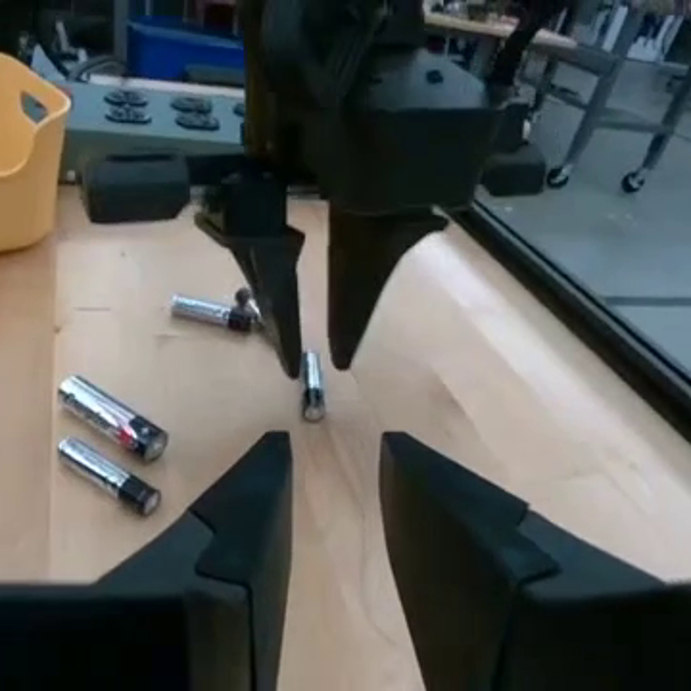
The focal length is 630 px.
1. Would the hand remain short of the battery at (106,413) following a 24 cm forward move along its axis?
No.
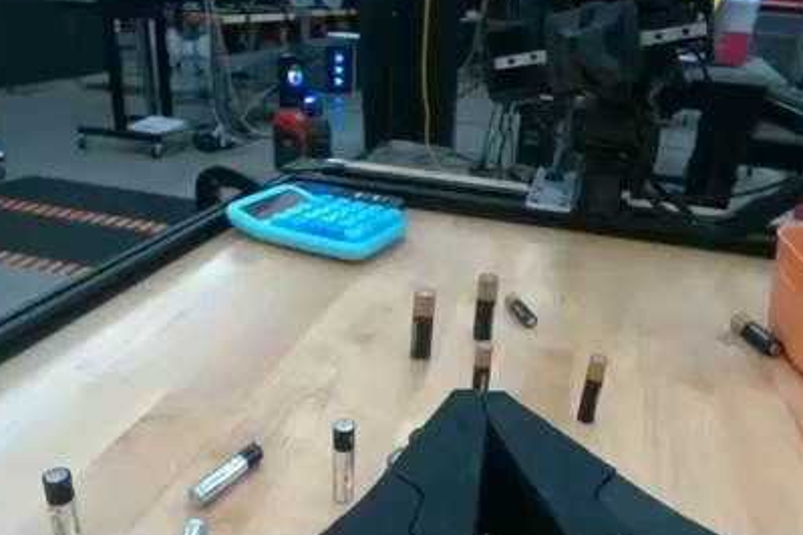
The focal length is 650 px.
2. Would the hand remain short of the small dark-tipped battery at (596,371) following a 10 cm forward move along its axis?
Yes.
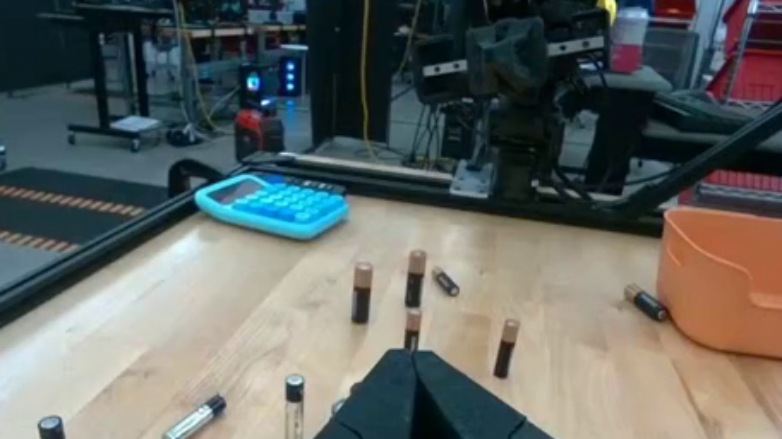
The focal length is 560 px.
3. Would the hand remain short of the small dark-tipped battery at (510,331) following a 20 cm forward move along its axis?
Yes.
